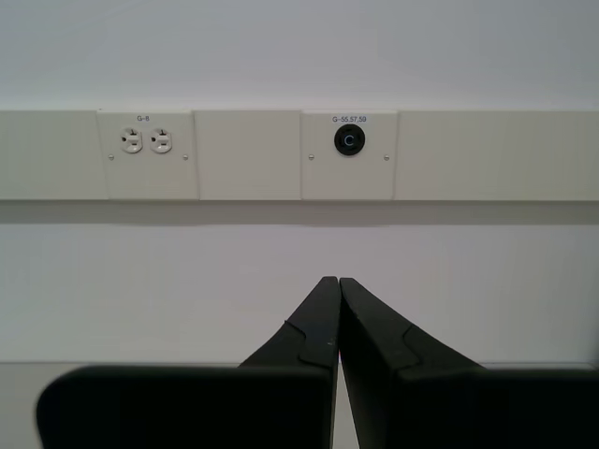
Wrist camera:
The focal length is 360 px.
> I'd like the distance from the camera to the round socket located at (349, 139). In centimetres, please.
approx. 47.1 centimetres
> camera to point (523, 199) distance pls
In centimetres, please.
approx. 50.8 centimetres
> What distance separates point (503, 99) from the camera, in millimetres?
approx. 494 millimetres
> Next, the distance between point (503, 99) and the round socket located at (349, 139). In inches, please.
approx. 8.8 inches
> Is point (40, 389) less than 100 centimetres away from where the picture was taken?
yes
